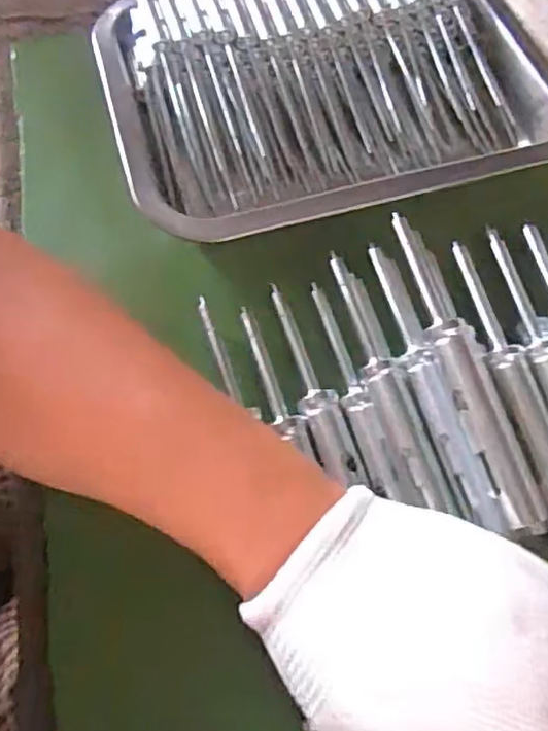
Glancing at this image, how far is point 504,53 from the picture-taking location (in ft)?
1.26

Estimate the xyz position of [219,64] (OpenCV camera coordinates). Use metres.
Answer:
(-0.032, -0.181, 0.361)

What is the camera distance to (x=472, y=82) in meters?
0.40

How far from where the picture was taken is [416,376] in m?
0.31

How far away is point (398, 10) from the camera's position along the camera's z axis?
0.37 metres

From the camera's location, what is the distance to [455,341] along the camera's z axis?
0.963 ft

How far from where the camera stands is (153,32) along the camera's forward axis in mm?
353

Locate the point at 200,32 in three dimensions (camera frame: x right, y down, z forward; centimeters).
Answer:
(-4.3, -19.7, 35.1)

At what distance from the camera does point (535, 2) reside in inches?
16.84

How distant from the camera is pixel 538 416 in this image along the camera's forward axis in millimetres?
309

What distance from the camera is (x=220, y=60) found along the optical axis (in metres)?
0.36
